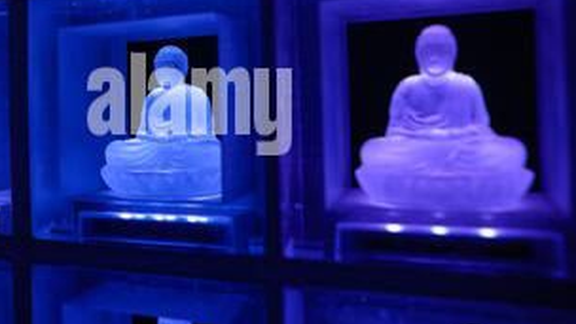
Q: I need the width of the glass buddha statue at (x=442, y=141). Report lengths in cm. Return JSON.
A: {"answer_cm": 10.5}
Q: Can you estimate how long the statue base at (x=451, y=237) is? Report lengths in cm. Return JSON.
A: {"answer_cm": 12.7}
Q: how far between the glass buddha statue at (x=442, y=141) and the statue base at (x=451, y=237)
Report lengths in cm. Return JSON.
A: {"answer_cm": 5.8}
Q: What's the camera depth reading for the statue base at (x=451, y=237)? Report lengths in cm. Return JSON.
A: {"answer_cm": 40.1}
